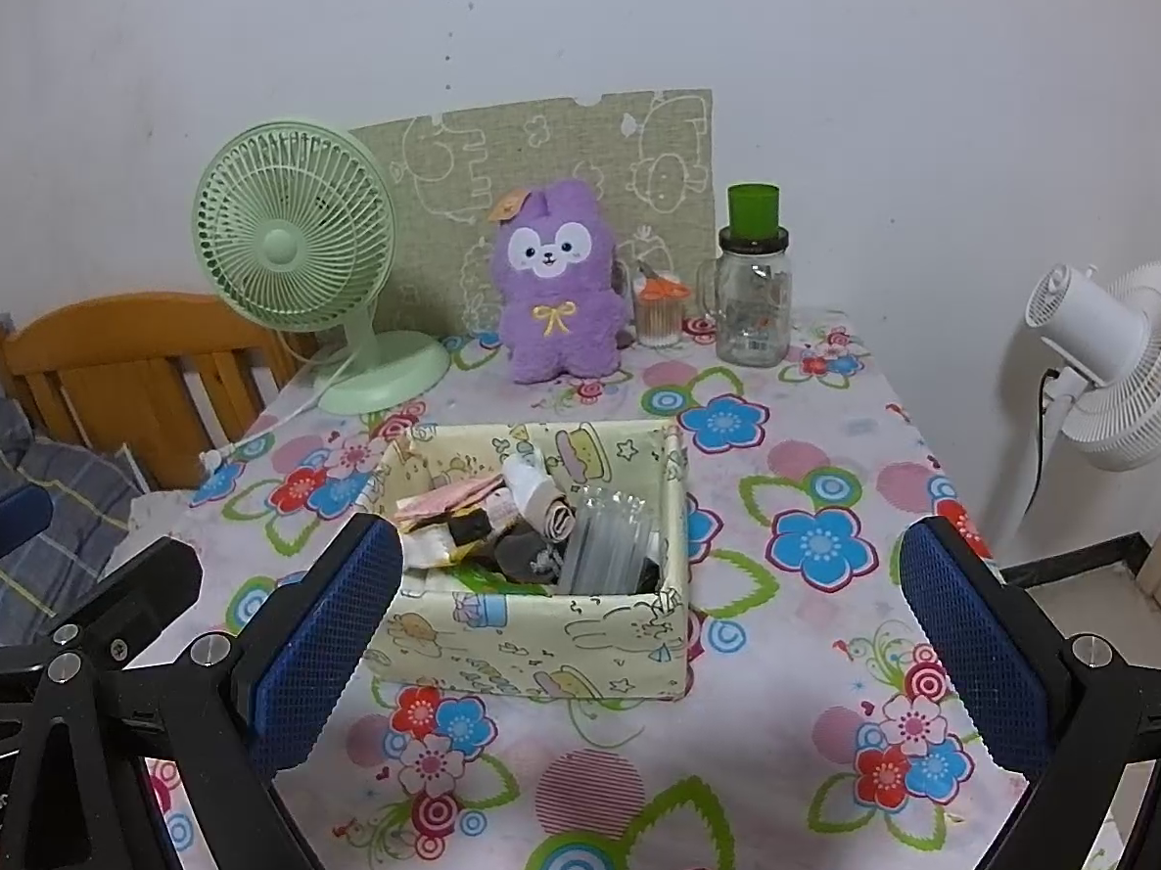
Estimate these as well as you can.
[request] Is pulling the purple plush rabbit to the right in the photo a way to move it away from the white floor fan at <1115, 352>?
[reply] No.
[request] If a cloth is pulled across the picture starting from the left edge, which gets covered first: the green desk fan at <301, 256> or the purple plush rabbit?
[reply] The green desk fan.
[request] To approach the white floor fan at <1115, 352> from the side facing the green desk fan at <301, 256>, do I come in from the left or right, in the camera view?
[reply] Left.
